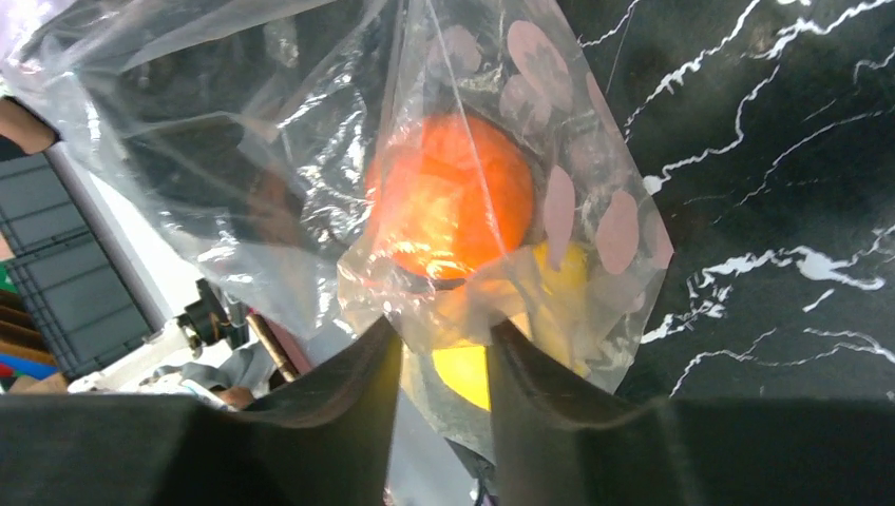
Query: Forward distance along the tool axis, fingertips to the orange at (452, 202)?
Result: 2.1 centimetres
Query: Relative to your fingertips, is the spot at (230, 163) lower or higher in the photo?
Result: higher
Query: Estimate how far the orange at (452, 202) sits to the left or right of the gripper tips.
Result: right: 0.3 centimetres
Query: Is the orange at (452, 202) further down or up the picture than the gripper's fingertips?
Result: up
